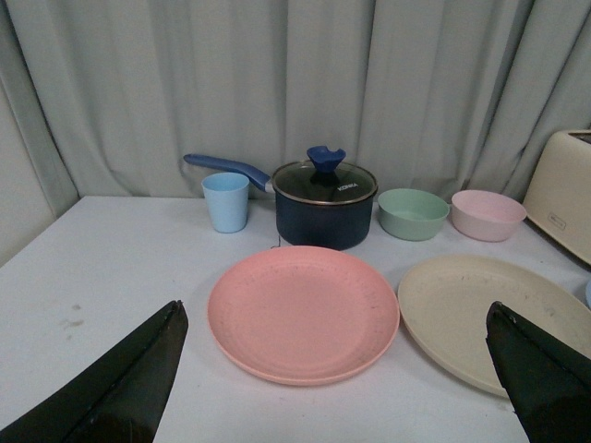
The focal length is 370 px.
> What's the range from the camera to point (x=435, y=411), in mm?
353 millimetres
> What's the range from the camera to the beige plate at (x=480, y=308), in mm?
463 millimetres
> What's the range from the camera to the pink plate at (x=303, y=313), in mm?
459 millimetres
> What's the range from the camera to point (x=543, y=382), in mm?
79 millimetres
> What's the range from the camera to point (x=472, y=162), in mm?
663 millimetres
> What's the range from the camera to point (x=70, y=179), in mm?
687 millimetres
